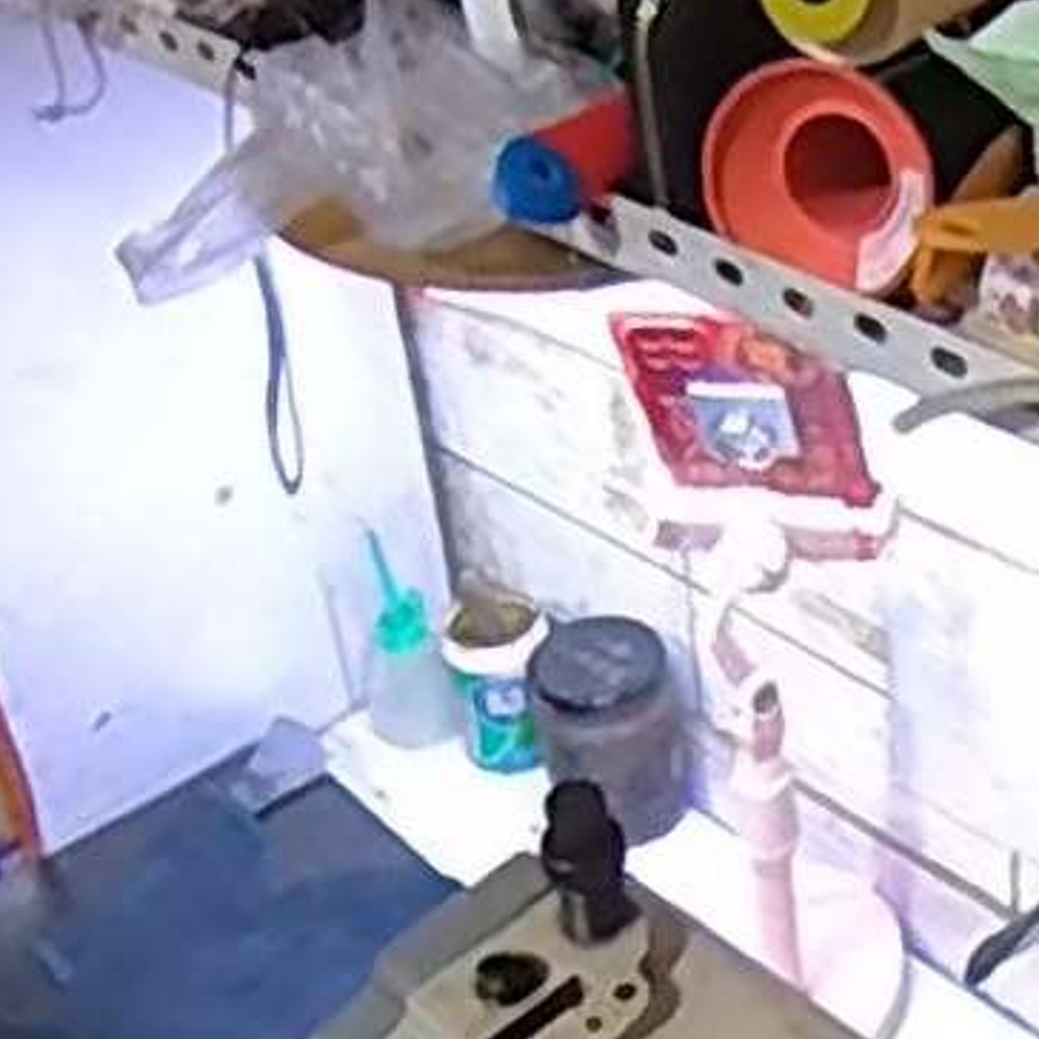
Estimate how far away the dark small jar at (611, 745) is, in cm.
100.3
